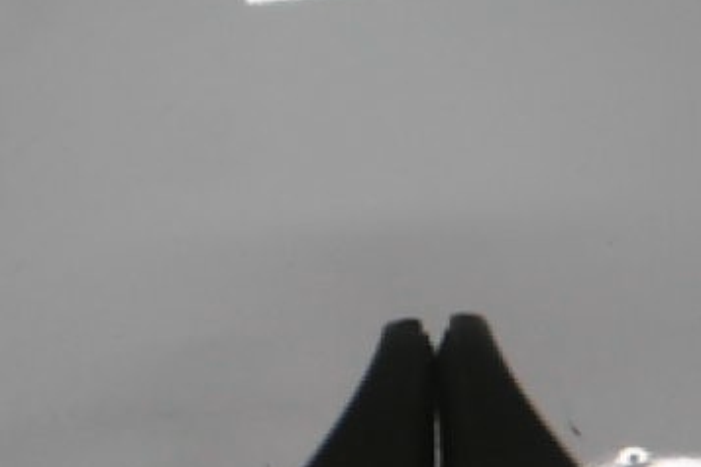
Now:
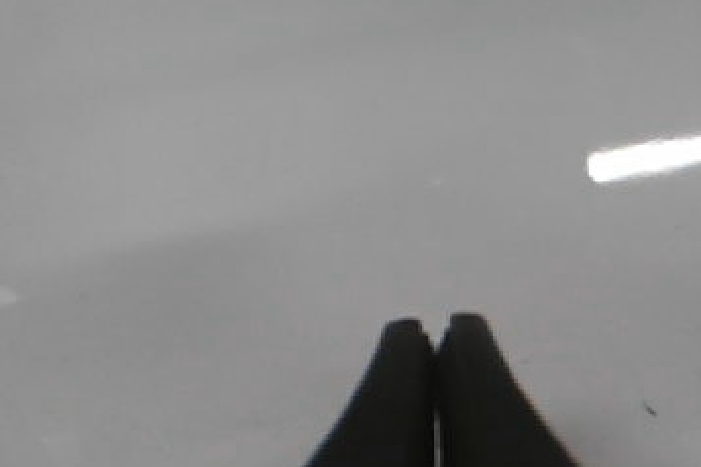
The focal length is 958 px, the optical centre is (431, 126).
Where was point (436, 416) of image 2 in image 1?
on the gripper
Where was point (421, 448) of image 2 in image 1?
on the gripper
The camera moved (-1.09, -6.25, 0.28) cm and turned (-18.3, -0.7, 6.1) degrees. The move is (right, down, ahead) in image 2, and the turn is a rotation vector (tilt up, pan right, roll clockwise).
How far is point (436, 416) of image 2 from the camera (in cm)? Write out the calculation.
In image 1: it moves with the camera, so can't triangulate
Estimated depth ≈ 8.9 cm
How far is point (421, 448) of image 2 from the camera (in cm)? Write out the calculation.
In image 1: it moves with the camera, so can't triangulate
Estimated depth ≈ 8.3 cm
